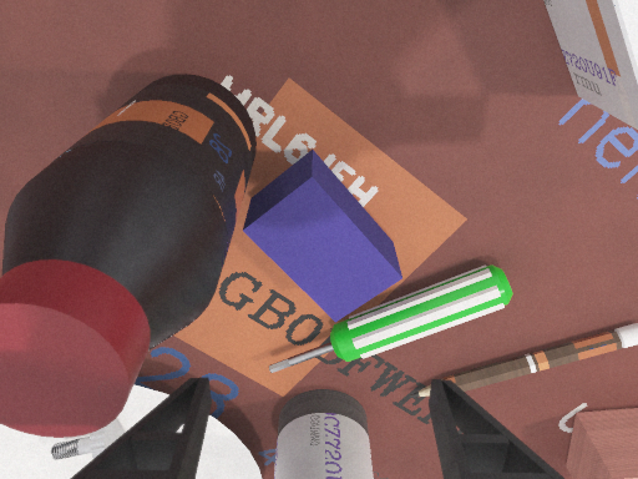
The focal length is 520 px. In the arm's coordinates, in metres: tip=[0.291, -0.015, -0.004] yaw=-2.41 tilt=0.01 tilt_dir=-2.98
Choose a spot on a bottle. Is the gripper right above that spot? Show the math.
Bottle: at (117, 252)
Where the gripper would land: (318, 191)
Offset right in the image ≈ -0.039 m
Offset up in the image ≈ 0.021 m, ignoring height (the point only appears below the landing spot because of the viewpoint)
Image right, in the arm's axes = (cos(yaw), sin(yaw)) = (cos(-2.41), sin(-2.41)) = (-0.744, -0.668)
Image up, in the arm's axes = (-sin(yaw), cos(yaw)) = (0.668, -0.744)
Move = offset right × image right + offset up × image up = -0.039 × (-0.744, -0.668) + 0.021 × (0.668, -0.744) = (0.043, 0.010) m
Goal = tip + move = (0.291, -0.015) + (0.043, 0.010) = (0.334, -0.005) m
Distance to move = √(0.043² + 0.010²) = 0.044 m
Lined up (within 0.02 m)? 0.044 ≥ 0.02, so no
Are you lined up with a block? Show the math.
Block: at (322, 237)
Where the gripper would land: (318, 191)
Offset right in the image ≈ 0.001 m
Offset up in the image ≈ -0.018 m
Image right, in the arm's axes = (cos(yaw), sin(yaw)) = (cos(-2.41), sin(-2.41)) = (-0.744, -0.668)
Image up, in the arm's axes = (-sin(yaw), cos(yaw)) = (0.668, -0.744)
Move = offset right × image right + offset up × image up = 0.001 × (-0.744, -0.668) + (-0.018) × (0.668, -0.744) = (-0.013, 0.013) m
Goal = tip + move = (0.291, -0.015) + (-0.013, 0.013) = (0.278, -0.002) m
Distance to move = √((-0.013)² + 0.013²) = 0.018 m
Lined up (within 0.02 m)? 0.018 < 0.02, so yes
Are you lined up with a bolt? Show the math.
Bolt: at (89, 443)
Where the gripper would land: (318, 191)
Offset right in the image ≈ -0.110 m
Offset up in the image ≈ -0.138 m
Image right, in the arm's axes = (cos(yaw), sin(yaw)) = (cos(-2.41), sin(-2.41)) = (-0.744, -0.668)
Image up, in the arm's axes = (-sin(yaw), cos(yaw)) = (0.668, -0.744)
Move = offset right × image right + offset up × image up = -0.110 × (-0.744, -0.668) + (-0.138) × (0.668, -0.744) = (-0.010, 0.176) m
Goal = tip + move = (0.291, -0.015) + (-0.010, 0.176) = (0.281, 0.161) m
Distance to move = √((-0.010)² + 0.176²) = 0.176 m
Lined up (within 0.02 m)? 0.176 ≥ 0.02, so no
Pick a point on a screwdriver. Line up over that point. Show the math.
Screwdriver: at (414, 316)
Where the gripper would land: (318, 191)
Offset right in the image ≈ 0.039 m
Offset up in the image ≈ -0.061 m
Image right, in the arm's axes = (cos(yaw), sin(yaw)) = (cos(-2.41), sin(-2.41)) = (-0.744, -0.668)
Image up, in the arm's axes = (-sin(yaw), cos(yaw)) = (0.668, -0.744)
Move = offset right × image right + offset up × image up = 0.039 × (-0.744, -0.668) + (-0.061) × (0.668, -0.744) = (-0.070, 0.019) m
Goal = tip + move = (0.291, -0.015) + (-0.070, 0.019) = (0.221, 0.004) m
Distance to move = √((-0.070)² + 0.019²) = 0.073 m
Lined up before the move (within 0.02 m)? 0.073 ≥ 0.02, so no
